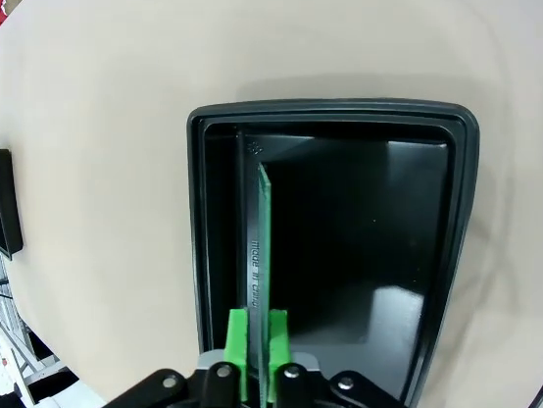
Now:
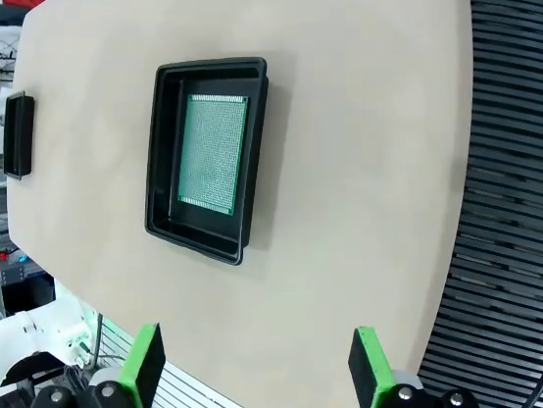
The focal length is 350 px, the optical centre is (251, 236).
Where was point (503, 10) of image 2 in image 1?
out of view
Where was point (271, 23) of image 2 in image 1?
[427, 14]
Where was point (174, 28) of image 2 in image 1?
[203, 29]
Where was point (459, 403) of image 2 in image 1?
on the gripper
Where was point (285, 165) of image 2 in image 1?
[477, 314]
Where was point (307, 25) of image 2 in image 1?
[510, 27]
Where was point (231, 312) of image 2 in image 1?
out of view
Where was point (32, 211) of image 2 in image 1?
[35, 293]
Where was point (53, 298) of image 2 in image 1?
hidden
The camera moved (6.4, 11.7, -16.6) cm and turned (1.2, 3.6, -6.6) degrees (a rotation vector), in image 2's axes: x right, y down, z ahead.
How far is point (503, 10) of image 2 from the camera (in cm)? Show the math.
Match in image 1: out of view, so can't triangulate
Depth by eye ≈ 16.6 cm
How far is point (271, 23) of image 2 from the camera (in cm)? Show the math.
Match in image 1: (427, 14)
Lens distortion: too large to triangulate
Depth by eye ≈ 29.5 cm
